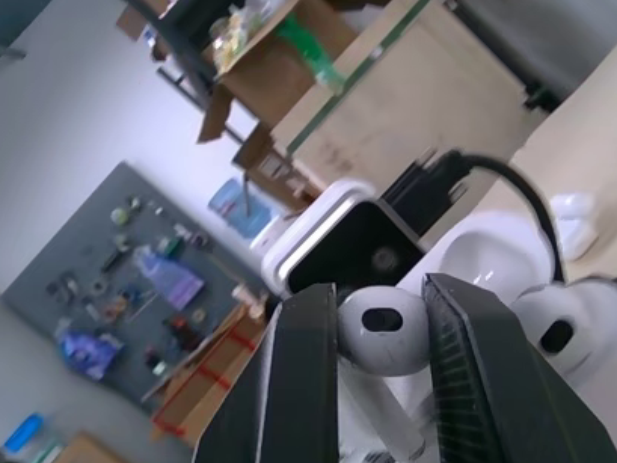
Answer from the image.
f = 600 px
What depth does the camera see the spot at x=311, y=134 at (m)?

1.024m

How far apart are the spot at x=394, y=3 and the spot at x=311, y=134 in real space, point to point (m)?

0.259m

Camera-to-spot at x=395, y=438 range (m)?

0.112m

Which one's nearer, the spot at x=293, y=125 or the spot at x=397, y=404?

the spot at x=397, y=404

